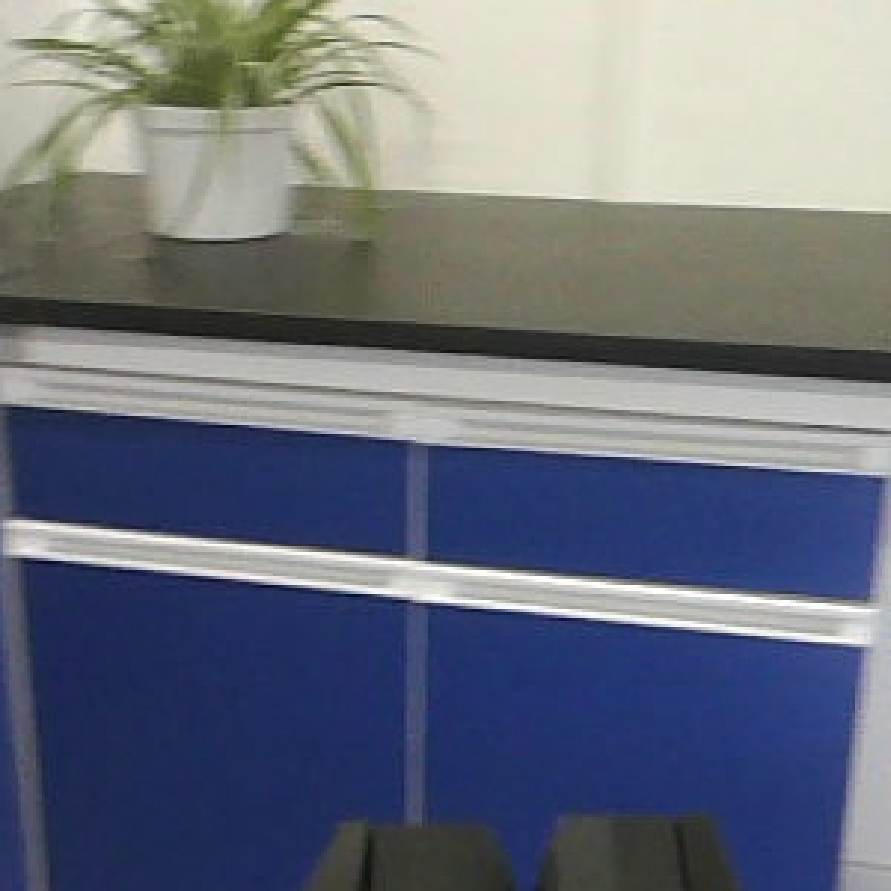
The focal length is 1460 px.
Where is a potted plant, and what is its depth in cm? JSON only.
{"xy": [179, 43], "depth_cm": 145.5}
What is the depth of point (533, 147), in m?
1.82
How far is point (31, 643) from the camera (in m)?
1.39
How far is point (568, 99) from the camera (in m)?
1.79
